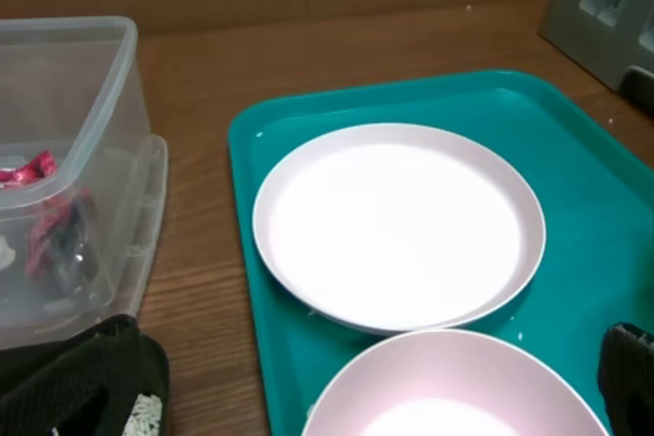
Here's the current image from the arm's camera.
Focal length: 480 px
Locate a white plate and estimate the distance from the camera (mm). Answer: <395, 225>, 319 millimetres
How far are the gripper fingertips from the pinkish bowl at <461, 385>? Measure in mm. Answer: 140 millimetres
